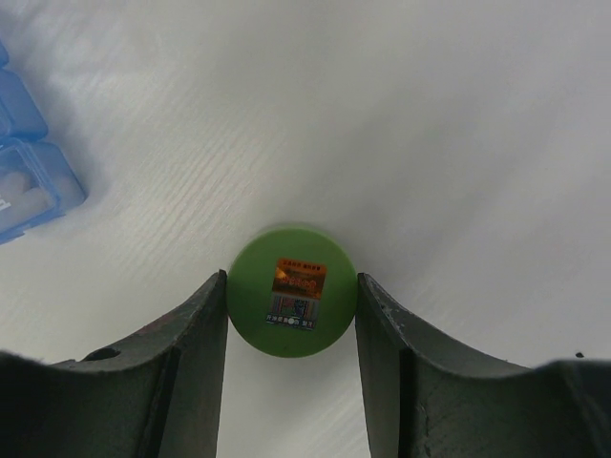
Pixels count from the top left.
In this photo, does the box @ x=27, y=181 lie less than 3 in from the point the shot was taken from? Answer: No
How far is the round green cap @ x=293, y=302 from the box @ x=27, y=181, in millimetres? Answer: 102
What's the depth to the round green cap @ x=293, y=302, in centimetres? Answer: 14
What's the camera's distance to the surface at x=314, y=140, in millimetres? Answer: 146
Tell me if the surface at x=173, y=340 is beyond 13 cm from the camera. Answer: No
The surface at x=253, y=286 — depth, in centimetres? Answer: 14
